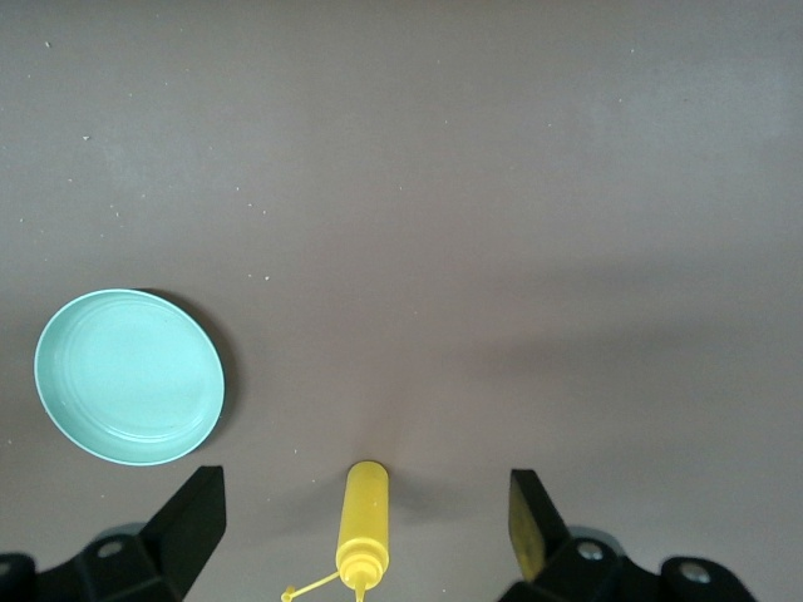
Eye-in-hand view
(1) Which way is the yellow squeeze bottle near x=360, y=558, left or right of the gripper jaws?
Solution: Left.
(2) Which way in the onboard image, up or down, gets the tool pointing at the yellow squeeze bottle near x=360, y=558?
Solution: Down.
(3) Tell me whether the jaws would still fall short of the yellow squeeze bottle near x=360, y=558 once pushed 400 millimeters along their axis. Reply YES or NO.
Solution: NO.
